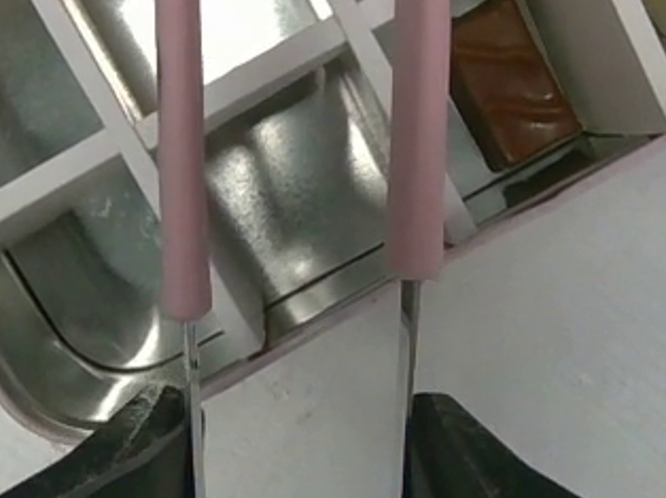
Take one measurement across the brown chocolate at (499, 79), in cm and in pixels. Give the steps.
Physical size ≈ 3.3 cm
Endpoints: (466, 16), (538, 153)
Size in the image = √((538 - 466)² + (153 - 16)²) = 155 px
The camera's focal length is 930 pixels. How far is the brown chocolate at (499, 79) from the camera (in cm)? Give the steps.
Depth = focal length · physical size / size in the image = 930 · 3.3 / 155 = 19.8 cm
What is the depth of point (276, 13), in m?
0.210
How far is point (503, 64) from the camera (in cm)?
19.7
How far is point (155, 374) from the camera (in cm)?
22.3
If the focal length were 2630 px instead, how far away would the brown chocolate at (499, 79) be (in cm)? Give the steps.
Depth = focal length · physical size / size in the image = 2630 · 3.3 / 155 = 56.0 cm
